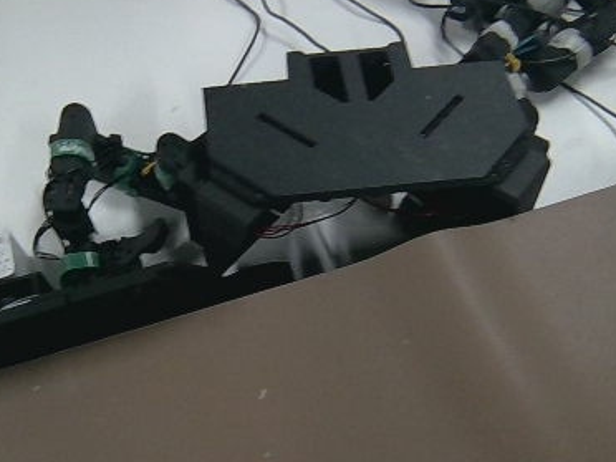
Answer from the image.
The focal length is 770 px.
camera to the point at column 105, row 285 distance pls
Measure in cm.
52.6 centimeters.

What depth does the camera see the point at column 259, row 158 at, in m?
0.587 meters.

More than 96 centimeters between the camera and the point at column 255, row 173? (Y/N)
N.

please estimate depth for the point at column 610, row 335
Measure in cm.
53.3 centimeters.

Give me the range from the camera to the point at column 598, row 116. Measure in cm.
76.4 centimeters.

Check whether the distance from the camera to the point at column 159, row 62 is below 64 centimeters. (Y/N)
N.

